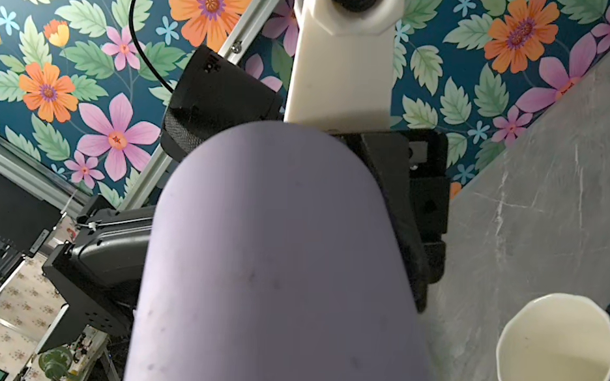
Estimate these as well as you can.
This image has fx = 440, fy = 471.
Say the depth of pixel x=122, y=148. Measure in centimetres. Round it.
74 cm
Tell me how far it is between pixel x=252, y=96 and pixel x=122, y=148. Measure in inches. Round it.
21 in
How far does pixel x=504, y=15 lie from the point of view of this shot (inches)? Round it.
26 in
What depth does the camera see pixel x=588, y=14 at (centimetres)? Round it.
65 cm
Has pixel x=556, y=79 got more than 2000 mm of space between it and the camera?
nope
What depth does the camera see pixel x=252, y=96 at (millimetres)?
265 mm
